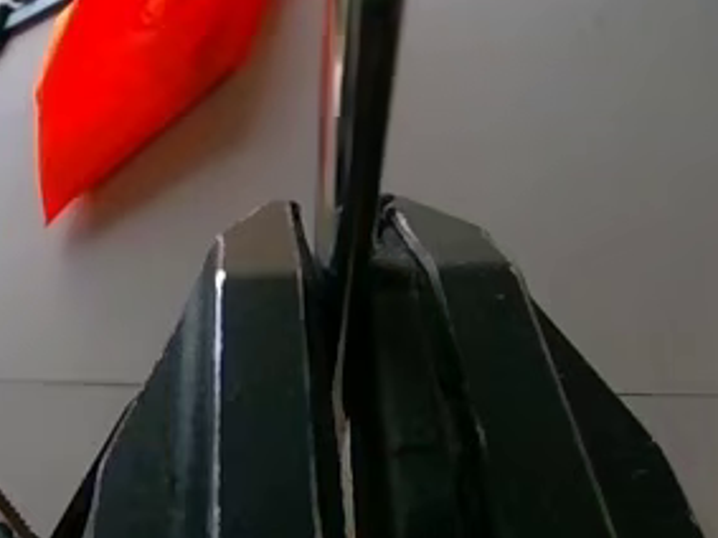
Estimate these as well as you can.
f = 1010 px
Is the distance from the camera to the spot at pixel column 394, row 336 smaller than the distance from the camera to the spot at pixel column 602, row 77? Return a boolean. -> True
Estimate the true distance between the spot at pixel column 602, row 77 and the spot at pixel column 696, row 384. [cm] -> About 10.0 cm.
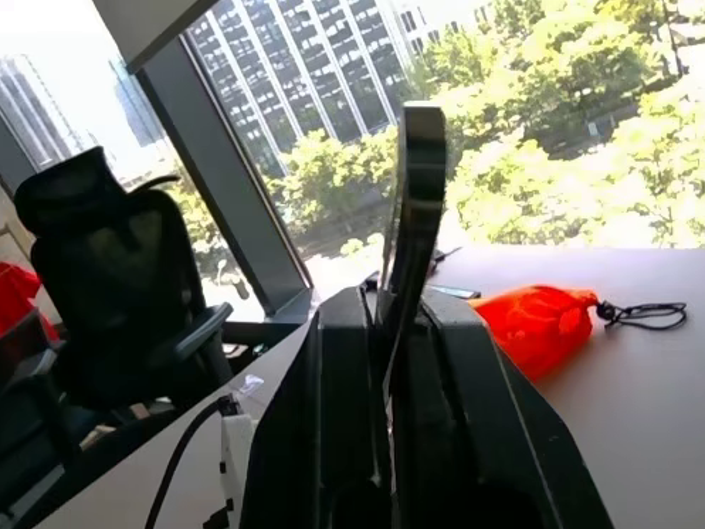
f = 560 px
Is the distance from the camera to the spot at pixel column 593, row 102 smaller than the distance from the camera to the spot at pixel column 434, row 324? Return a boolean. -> False
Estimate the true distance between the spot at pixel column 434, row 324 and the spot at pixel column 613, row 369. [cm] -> About 47.5 cm.
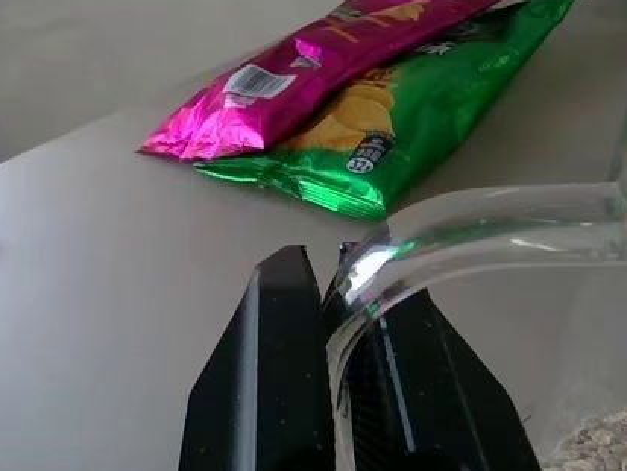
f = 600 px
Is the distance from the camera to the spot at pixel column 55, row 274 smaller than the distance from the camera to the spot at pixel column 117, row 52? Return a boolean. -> True
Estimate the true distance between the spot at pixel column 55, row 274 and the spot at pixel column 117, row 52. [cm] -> About 34.9 cm.
